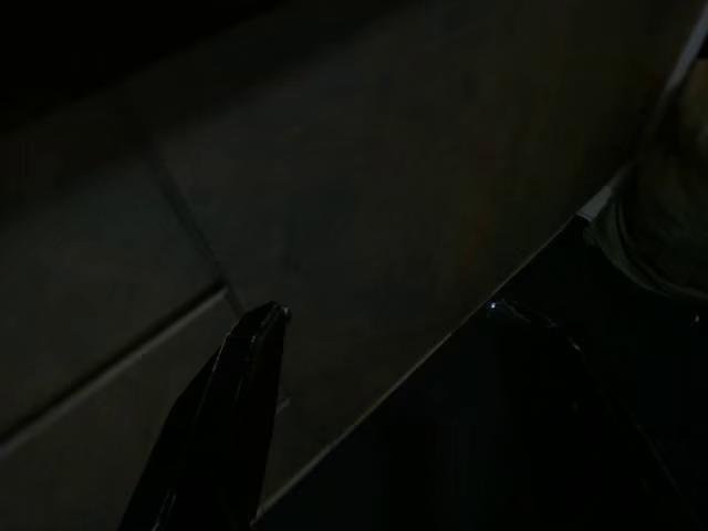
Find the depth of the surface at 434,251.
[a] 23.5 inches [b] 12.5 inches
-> a
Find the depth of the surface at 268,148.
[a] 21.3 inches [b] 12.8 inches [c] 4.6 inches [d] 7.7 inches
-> b
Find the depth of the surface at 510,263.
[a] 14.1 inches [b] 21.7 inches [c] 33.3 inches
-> c
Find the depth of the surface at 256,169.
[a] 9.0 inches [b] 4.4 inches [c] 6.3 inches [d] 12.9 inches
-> d
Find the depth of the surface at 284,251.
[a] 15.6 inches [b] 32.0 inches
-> a
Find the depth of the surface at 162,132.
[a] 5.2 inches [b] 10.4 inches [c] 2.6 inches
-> b
